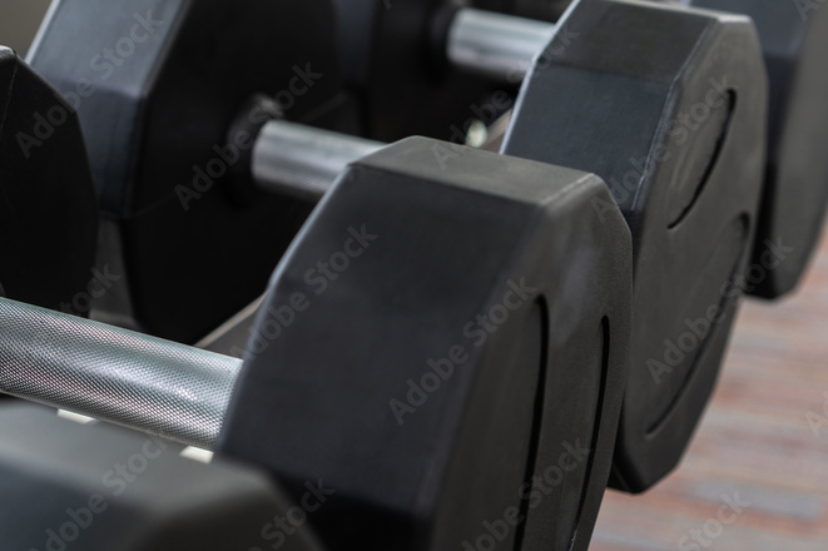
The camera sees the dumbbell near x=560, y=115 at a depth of 77.0 centimeters.
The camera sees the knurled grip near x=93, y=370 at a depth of 71.0 centimeters.
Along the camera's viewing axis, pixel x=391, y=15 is 98.6 centimeters out.
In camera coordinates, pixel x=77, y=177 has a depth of 77.5 centimeters.
